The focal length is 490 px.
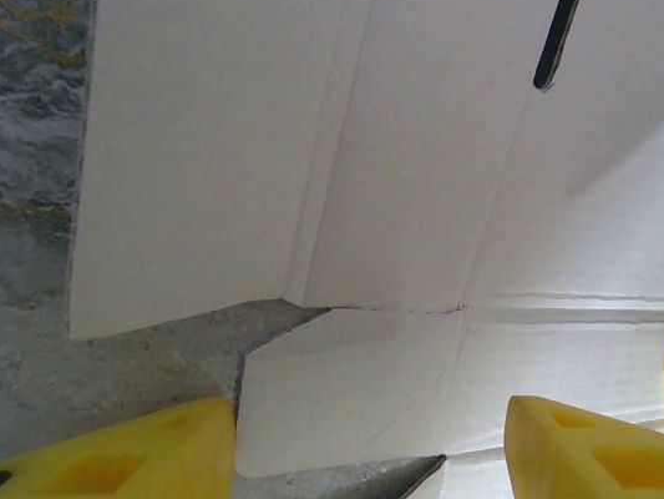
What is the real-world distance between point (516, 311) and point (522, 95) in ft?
0.174

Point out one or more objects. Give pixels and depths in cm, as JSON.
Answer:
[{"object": "dark slit", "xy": [567, 16], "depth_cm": 10.6}]

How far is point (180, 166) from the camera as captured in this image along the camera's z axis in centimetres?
8.1

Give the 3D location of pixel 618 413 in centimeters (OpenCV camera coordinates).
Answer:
(9.3, 5.3, 15.2)

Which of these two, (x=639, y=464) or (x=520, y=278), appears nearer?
(x=639, y=464)

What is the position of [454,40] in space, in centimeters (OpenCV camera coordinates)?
(2.4, -4.2, 9.6)

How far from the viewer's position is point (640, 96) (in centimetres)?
12.3

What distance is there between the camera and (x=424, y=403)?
11.7 centimetres

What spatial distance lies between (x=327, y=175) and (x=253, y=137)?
16 millimetres

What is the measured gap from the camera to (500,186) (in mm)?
111

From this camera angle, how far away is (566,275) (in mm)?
127

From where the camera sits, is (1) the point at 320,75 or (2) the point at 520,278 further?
(2) the point at 520,278

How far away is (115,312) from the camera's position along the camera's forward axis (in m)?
0.082

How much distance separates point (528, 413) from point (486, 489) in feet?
0.224

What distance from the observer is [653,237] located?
5.51 inches

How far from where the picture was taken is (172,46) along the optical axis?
0.075 metres

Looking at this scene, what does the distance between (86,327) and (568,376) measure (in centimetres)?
12.4

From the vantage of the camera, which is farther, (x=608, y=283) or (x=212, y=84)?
(x=608, y=283)
